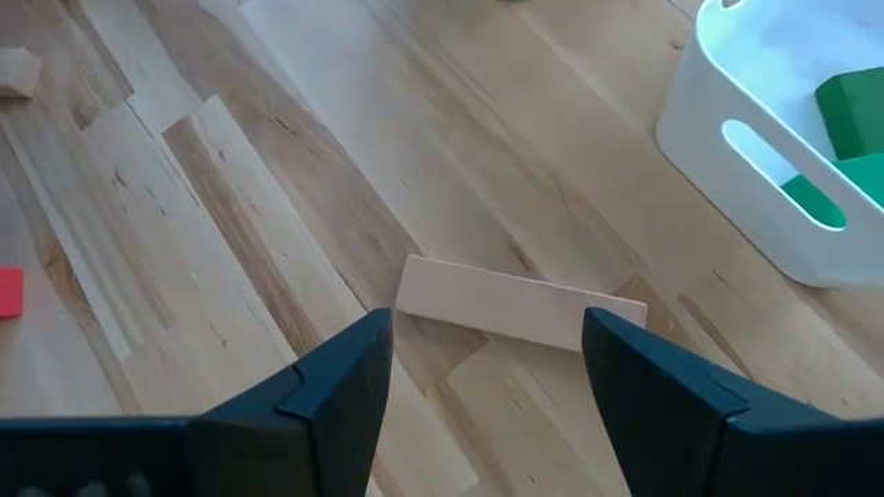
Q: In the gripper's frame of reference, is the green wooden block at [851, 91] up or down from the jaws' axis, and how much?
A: 5.2 centimeters up.
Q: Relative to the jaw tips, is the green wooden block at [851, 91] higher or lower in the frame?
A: Higher.
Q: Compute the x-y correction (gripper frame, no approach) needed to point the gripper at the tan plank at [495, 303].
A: 1.2 centimeters right; 5.2 centimeters down.
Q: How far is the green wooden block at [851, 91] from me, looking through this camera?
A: 22.0 centimeters.
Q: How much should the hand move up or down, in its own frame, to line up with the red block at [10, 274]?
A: 5.1 centimeters down.
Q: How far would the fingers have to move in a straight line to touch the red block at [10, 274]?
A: 31.7 centimeters.
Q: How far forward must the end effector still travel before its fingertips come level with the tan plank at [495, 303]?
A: 11.3 centimeters.
